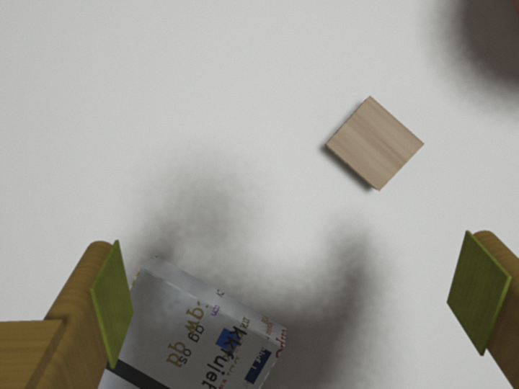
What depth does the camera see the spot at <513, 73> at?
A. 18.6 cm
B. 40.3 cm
A.

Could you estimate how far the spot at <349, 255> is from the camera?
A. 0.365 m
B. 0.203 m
B.

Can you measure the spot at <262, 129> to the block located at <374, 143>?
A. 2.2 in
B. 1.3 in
A.

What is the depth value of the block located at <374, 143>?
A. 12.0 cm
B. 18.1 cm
B.

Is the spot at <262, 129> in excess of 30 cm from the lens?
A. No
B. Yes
A.

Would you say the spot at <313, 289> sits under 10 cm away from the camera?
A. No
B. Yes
A.

